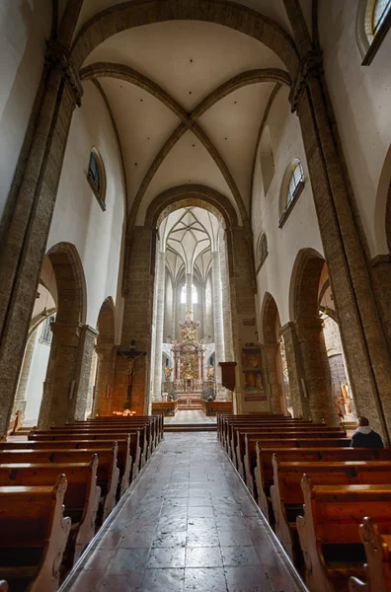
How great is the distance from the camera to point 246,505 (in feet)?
11.7

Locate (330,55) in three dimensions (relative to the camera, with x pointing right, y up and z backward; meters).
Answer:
(3.07, 5.48, -6.52)

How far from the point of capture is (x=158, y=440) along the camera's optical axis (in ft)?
26.2

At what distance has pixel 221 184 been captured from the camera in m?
14.5

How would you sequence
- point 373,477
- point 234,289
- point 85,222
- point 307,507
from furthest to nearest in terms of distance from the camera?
point 234,289, point 85,222, point 373,477, point 307,507

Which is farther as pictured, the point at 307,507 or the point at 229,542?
the point at 229,542

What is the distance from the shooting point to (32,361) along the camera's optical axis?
613 inches

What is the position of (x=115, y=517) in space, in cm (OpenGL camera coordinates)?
(-92, -253, -326)

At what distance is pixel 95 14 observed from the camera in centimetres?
748

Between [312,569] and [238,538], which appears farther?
[238,538]

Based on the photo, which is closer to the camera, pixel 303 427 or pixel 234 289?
pixel 303 427

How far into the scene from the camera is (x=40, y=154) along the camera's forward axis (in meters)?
5.69

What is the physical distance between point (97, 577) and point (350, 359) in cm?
484

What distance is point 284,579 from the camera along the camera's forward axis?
2.20m

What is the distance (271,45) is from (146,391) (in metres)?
12.2

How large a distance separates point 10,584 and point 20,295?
13.3 ft

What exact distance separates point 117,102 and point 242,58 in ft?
15.9

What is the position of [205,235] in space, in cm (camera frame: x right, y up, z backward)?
(104, 612, -2881)

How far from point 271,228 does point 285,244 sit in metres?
1.93

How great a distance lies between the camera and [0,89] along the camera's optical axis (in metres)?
4.91

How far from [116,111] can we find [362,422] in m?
12.9

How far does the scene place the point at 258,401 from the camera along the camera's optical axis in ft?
37.3

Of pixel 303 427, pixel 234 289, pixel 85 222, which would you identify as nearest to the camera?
pixel 303 427
